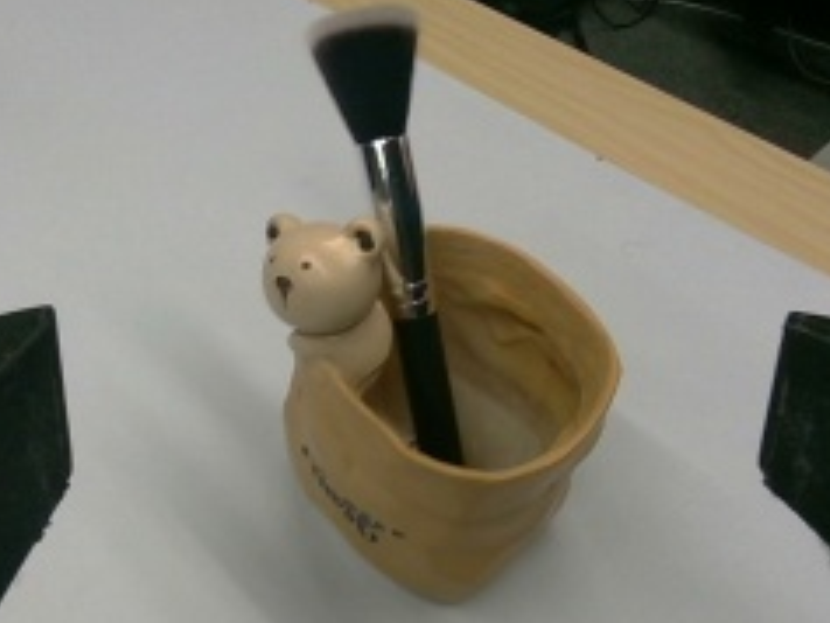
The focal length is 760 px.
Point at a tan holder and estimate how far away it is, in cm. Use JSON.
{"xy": [439, 519], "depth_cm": 17.2}
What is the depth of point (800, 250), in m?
0.332
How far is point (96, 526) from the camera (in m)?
0.228
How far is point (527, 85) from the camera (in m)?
0.420
